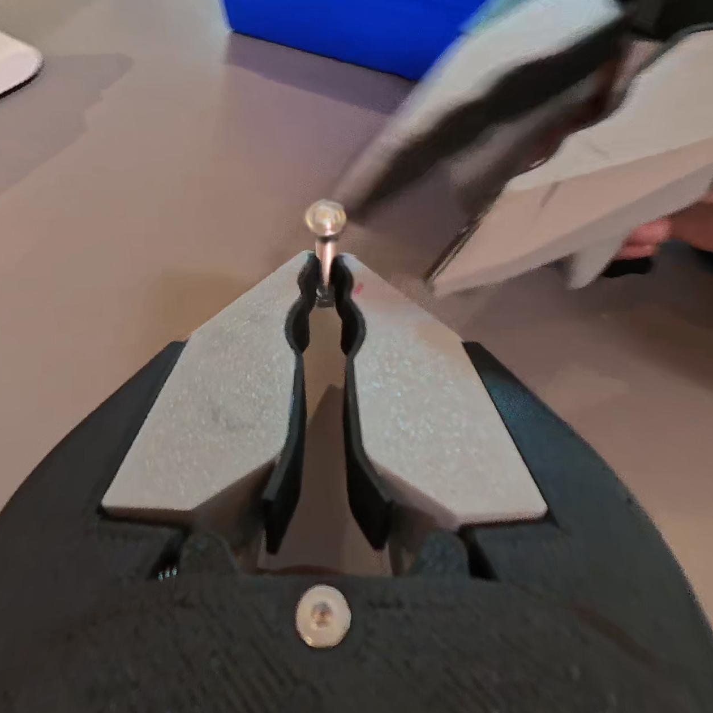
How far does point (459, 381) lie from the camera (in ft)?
0.292

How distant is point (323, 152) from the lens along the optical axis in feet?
0.822

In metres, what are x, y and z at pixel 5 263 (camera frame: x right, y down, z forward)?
(-0.166, -0.045, 0.200)

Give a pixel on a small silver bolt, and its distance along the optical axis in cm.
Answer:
(326,237), 11.9 cm

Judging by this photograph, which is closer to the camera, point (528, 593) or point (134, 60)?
point (528, 593)

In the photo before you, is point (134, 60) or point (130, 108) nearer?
point (130, 108)

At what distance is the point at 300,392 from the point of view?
3.48 inches

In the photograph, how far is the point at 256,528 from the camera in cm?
7.6

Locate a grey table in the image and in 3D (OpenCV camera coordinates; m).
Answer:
(20, 226), at (-0.168, -0.066, 0.210)

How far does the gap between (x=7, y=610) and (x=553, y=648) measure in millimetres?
61

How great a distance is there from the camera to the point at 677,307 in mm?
220

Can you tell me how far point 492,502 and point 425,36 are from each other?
285 millimetres

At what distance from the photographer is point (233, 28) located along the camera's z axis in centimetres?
29.7

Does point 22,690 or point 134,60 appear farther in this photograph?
point 134,60

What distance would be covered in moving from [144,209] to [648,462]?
0.819ft

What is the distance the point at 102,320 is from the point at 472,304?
0.165 meters

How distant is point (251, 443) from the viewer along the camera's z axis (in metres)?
0.075

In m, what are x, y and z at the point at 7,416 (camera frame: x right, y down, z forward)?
(-0.135, 0.022, 0.170)

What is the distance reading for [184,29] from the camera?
299 millimetres
